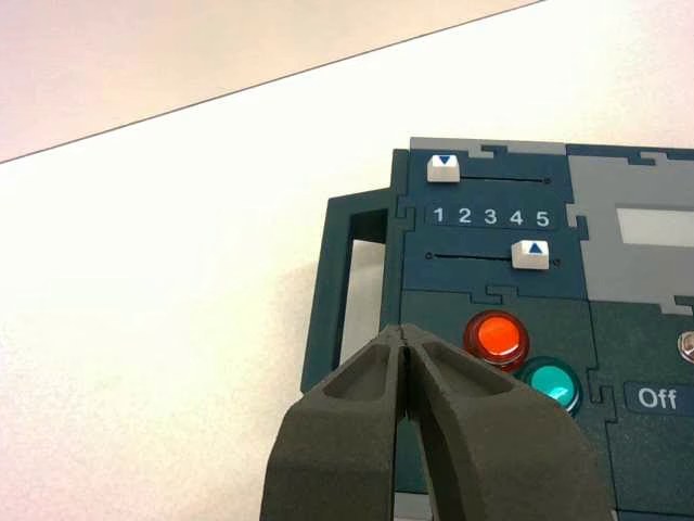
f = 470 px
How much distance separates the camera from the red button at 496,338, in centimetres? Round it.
Maybe 23 centimetres.
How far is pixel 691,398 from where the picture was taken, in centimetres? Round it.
22 centimetres, roughly.
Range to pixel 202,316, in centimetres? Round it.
30 centimetres, roughly.
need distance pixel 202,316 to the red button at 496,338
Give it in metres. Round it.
They're about 0.18 metres apart.
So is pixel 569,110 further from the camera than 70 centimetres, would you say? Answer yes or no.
No.
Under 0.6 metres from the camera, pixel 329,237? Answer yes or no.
Yes.
